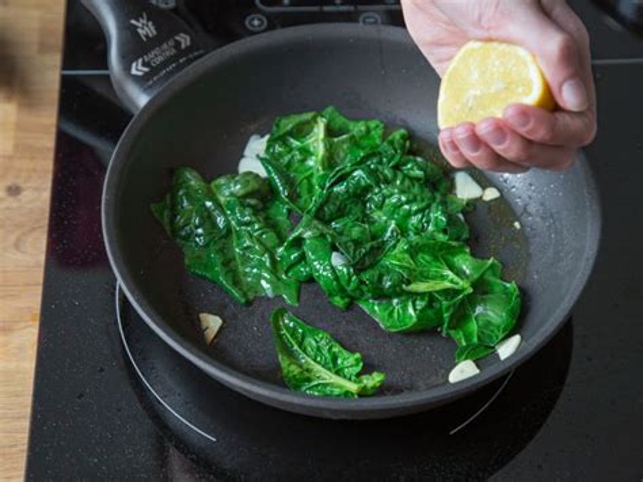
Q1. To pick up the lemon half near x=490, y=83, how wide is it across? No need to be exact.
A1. 58 mm

